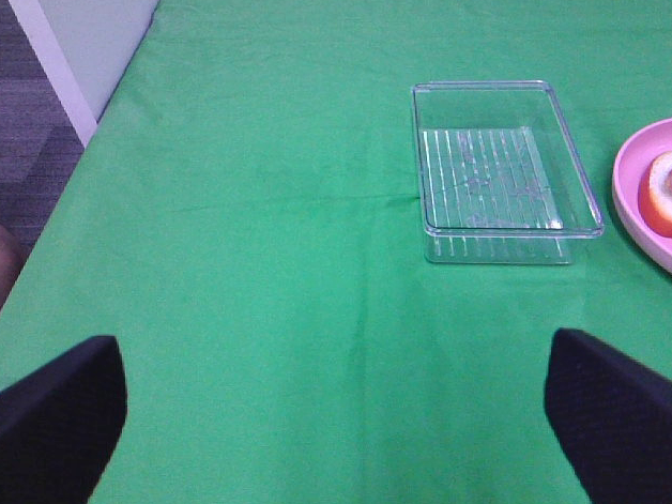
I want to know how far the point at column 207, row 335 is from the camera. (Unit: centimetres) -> The point at column 207, row 335 has a depth from the camera of 40.5 centimetres.
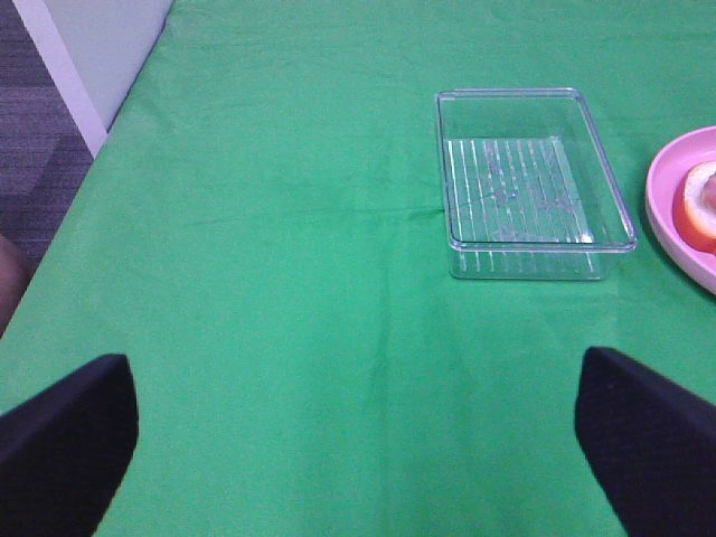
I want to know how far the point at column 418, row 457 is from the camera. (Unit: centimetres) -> The point at column 418, row 457 has a depth from the camera of 35.3 centimetres.
